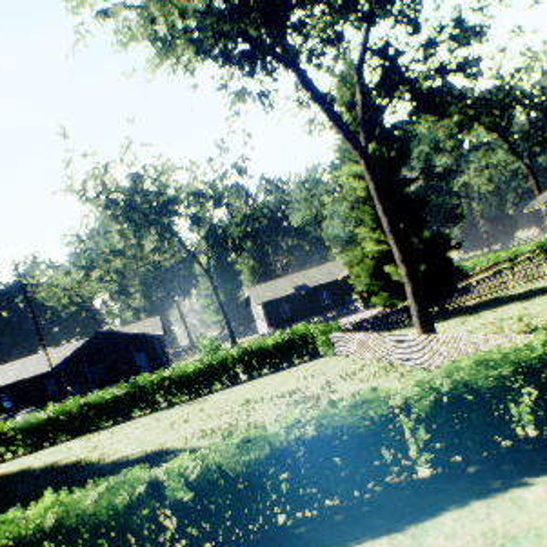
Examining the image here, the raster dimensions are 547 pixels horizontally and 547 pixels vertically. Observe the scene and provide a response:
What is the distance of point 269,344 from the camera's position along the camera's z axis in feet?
118

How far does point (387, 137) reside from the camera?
36.2 m

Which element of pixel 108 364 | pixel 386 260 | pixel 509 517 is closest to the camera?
pixel 509 517

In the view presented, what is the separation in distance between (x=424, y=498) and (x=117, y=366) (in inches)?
2241

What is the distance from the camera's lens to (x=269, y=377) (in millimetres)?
32652

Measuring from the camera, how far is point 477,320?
96.8 ft

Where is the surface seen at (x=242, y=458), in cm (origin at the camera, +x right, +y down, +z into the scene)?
(-52, 316, 937)

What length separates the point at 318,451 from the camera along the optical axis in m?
9.59

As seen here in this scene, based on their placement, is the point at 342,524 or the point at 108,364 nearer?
the point at 342,524

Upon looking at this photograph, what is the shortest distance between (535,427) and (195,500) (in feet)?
19.7

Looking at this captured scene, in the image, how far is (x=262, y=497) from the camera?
925 centimetres

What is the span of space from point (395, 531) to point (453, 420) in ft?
7.95

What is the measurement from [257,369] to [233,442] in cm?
2600

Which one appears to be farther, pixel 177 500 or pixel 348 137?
pixel 348 137

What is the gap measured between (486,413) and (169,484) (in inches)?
222

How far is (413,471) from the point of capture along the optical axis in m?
9.65

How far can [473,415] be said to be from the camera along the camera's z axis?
32.4 ft

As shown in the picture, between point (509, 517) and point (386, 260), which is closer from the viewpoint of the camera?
point (509, 517)

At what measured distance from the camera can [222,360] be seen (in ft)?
114

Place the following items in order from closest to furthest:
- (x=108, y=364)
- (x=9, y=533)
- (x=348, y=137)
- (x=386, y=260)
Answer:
(x=9, y=533), (x=348, y=137), (x=386, y=260), (x=108, y=364)

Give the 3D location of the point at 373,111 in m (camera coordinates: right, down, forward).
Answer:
(3.92, -6.14, 24.60)

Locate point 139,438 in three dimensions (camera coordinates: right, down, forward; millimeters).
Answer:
(-6018, 7513, 24900)

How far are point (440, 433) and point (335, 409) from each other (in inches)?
72.5
